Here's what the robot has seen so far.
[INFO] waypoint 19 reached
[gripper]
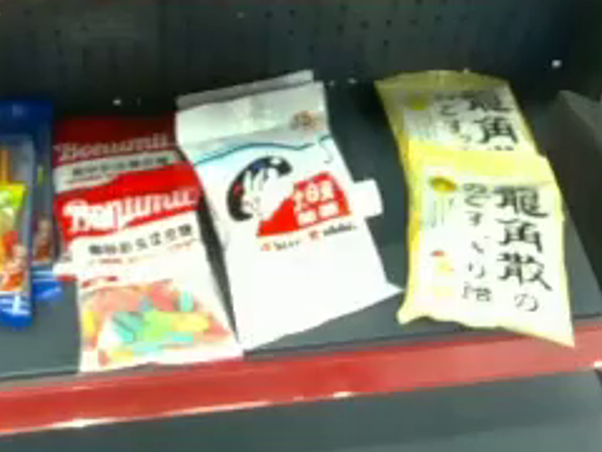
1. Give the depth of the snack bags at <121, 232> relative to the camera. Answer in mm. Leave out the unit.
654
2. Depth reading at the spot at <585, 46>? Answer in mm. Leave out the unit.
852
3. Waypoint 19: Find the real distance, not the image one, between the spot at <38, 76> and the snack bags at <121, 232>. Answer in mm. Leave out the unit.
203
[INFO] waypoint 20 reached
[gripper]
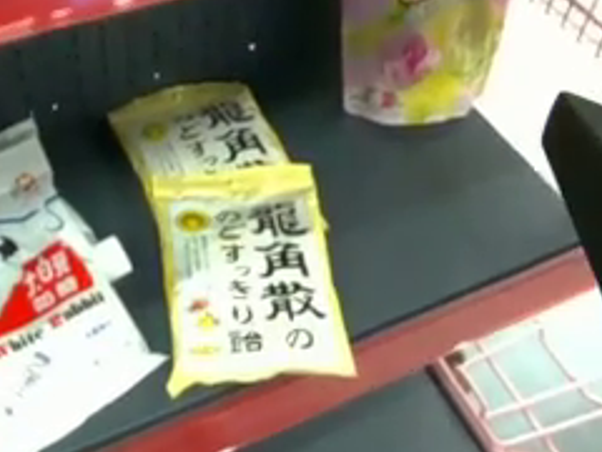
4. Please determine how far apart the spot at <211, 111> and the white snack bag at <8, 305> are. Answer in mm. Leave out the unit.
261
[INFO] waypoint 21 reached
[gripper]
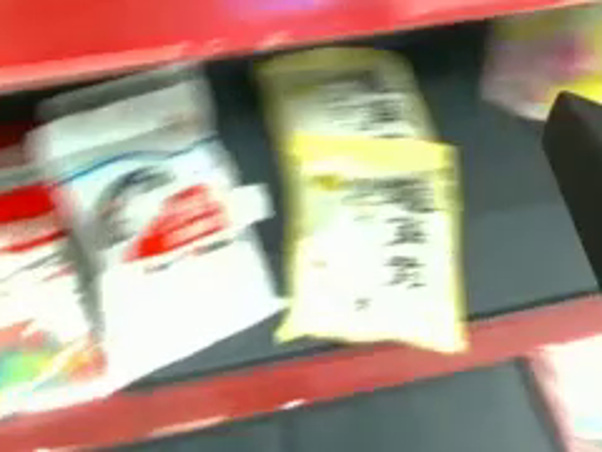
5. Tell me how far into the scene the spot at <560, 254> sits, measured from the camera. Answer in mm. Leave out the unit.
723
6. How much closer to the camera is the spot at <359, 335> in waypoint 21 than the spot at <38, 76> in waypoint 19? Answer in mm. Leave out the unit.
117
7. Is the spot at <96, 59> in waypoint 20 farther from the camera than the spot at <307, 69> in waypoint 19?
no
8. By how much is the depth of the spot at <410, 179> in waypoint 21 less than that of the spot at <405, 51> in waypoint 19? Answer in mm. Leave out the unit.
117
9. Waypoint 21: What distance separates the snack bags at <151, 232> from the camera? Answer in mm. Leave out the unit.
625
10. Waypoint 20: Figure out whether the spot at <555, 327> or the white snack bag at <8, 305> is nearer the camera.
white snack bag at <8, 305>
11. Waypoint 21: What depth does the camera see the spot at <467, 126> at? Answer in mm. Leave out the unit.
775
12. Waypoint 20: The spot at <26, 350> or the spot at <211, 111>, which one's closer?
spot at <26, 350>
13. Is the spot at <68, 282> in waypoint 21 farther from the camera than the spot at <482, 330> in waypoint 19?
no
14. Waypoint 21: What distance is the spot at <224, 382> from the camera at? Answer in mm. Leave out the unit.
624
